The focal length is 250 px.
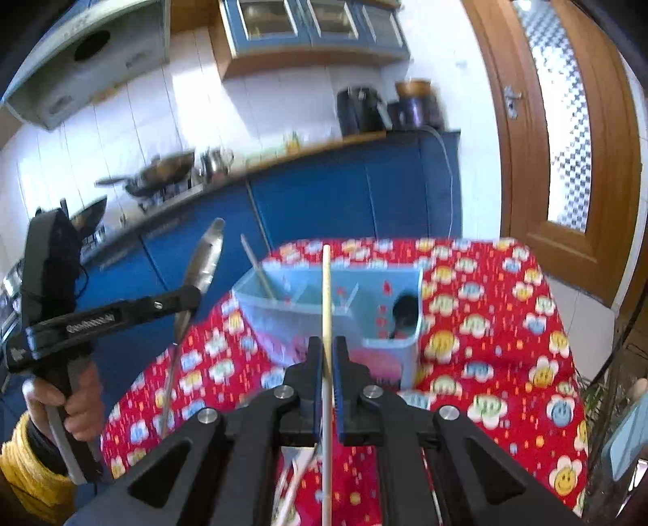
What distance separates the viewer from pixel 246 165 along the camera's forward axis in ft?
3.470

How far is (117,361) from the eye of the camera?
644 mm

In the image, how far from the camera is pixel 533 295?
267 millimetres

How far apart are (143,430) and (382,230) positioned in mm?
1093

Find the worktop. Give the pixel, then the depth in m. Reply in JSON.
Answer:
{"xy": [506, 324], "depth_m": 0.245}

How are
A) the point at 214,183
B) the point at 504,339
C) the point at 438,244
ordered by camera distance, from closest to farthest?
the point at 504,339 < the point at 438,244 < the point at 214,183

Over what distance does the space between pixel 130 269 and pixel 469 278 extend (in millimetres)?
870

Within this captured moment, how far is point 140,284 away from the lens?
2.072 ft

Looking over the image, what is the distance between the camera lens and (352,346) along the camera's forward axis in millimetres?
209

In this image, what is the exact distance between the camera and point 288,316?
0.219 metres

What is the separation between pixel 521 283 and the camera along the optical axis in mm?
295

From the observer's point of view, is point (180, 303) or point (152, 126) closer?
point (180, 303)

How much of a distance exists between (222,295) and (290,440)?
81.3cm

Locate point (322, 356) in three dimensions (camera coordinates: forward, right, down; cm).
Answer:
(10.6, -0.1, 3.3)

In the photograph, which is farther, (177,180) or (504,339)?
(177,180)

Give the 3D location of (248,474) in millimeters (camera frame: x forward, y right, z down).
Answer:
(45, -19, 47)

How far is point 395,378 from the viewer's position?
222 mm

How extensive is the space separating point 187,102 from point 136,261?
2.797 feet

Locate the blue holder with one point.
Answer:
[336, 308]
